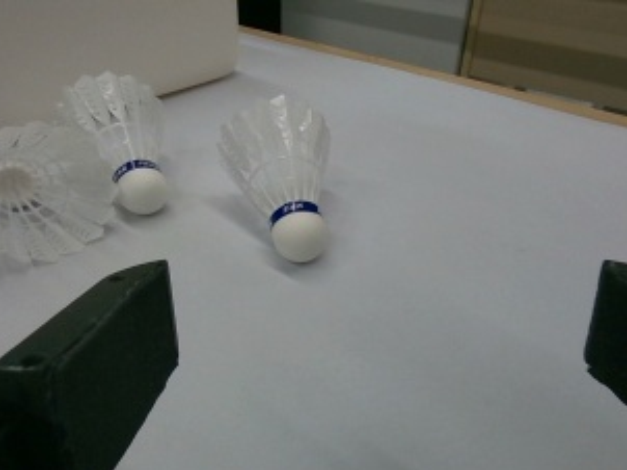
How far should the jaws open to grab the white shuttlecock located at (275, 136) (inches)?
I'd say 1.9 in.
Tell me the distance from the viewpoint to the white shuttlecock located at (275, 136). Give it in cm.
It's 22.4 cm away.
